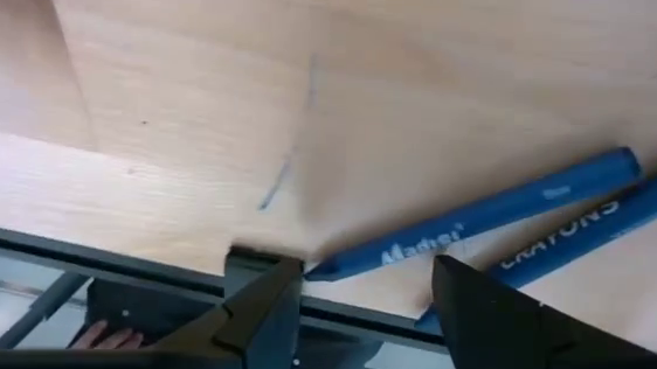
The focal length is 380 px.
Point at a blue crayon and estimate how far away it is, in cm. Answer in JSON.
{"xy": [609, 171], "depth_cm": 7.8}
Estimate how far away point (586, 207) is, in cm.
9.1
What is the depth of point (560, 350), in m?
0.06
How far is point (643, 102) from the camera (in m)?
0.07
